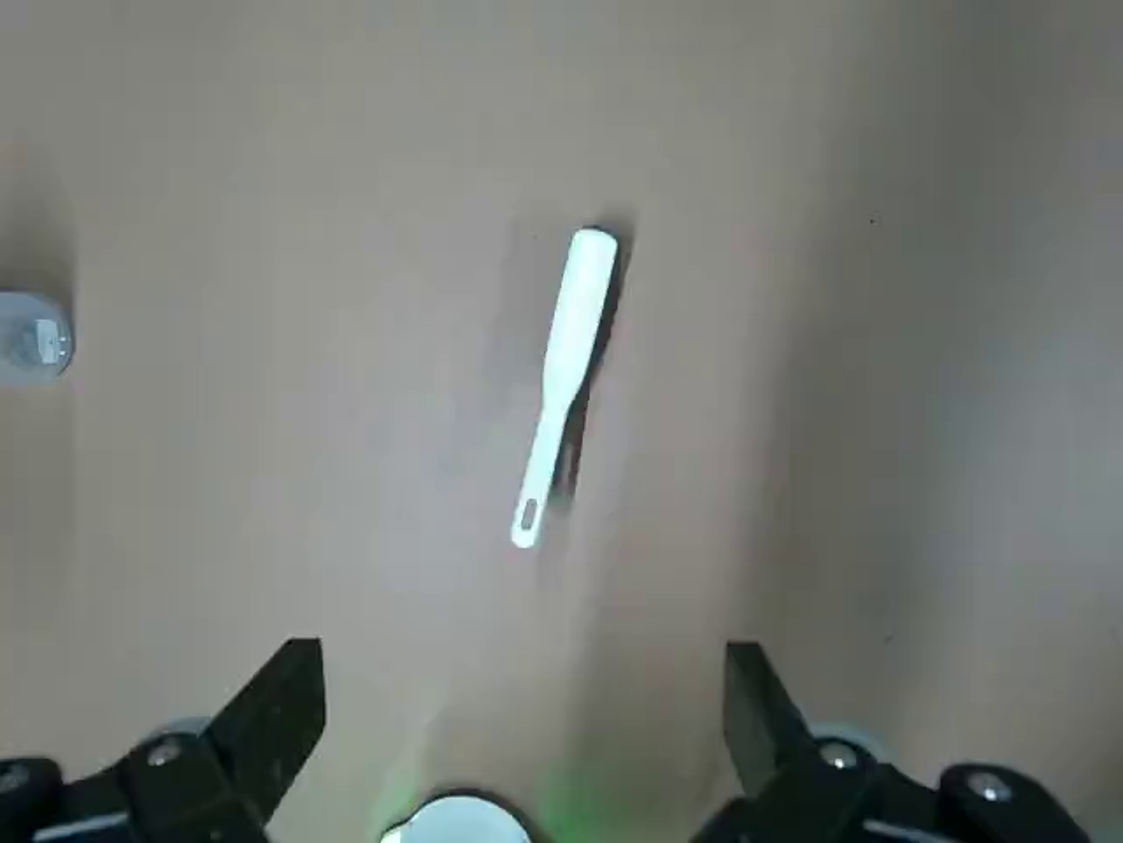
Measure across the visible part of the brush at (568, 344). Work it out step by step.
Physical size ≈ 27.2 cm
Endpoints: (519, 545), (597, 231)
Size in pixels = sqrt((597 - 519)^2 + (545 - 231)^2) = 324 px
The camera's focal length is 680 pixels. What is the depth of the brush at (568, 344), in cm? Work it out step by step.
Depth = focal length * physical size / size in pixels = 680 * 27.2 / 324 = 57.1 cm
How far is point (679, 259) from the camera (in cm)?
61.3
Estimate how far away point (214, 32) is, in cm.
61.4
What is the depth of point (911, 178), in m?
0.584
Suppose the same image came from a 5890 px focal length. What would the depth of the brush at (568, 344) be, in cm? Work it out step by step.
Depth = focal length * physical size / size in pixels = 5890 * 27.2 / 324 = 494.5 cm
